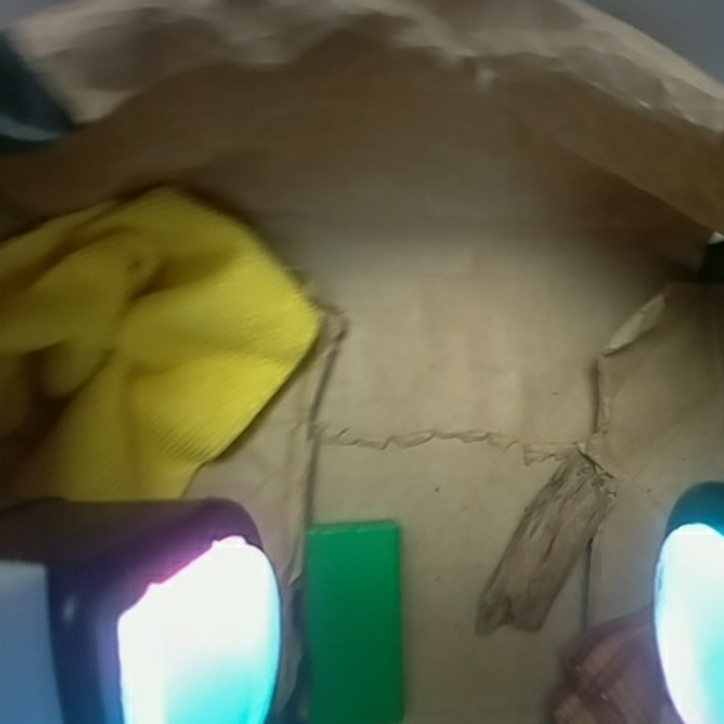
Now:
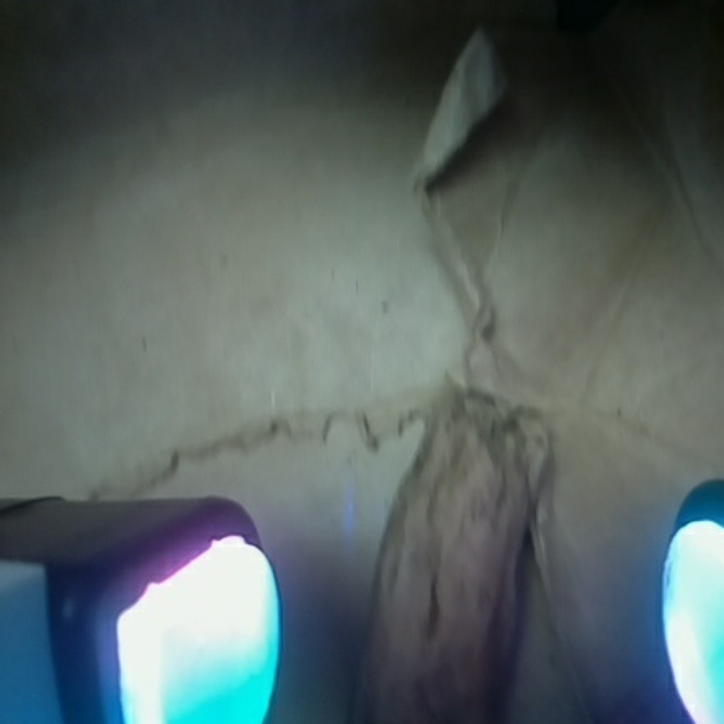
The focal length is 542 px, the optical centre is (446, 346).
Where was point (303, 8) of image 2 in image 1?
[572, 217]
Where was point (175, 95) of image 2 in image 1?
[486, 236]
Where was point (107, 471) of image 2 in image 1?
[395, 428]
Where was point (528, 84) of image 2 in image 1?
[671, 307]
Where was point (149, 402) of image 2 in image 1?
[425, 400]
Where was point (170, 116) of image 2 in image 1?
[479, 246]
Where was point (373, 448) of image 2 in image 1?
[526, 465]
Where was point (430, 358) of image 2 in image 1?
[569, 430]
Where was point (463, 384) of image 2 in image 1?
[582, 451]
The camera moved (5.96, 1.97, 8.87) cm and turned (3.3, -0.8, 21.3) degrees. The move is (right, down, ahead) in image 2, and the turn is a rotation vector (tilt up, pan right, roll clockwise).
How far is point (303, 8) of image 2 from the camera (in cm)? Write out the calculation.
In image 1: (572, 217)
Lens distortion: too large to triangulate
Depth by eye ≈ 10.6 cm
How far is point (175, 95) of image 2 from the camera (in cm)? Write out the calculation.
In image 1: (486, 236)
Lens distortion: too large to triangulate
Depth by eye ≈ 10.7 cm
